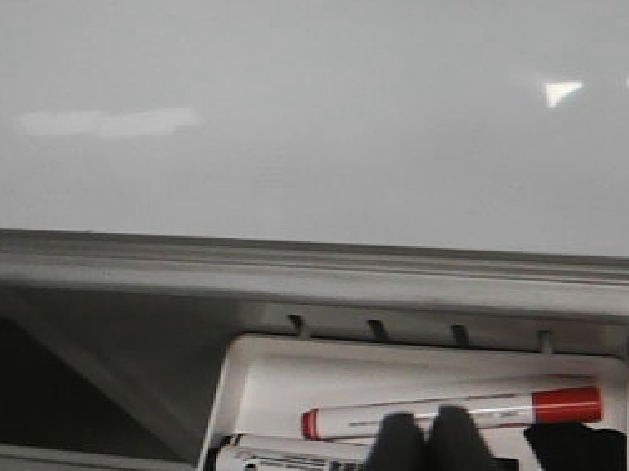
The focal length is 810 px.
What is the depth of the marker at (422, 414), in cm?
37.1
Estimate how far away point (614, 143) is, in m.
0.23
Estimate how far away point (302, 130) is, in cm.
24.3
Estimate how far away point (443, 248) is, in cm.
24.5
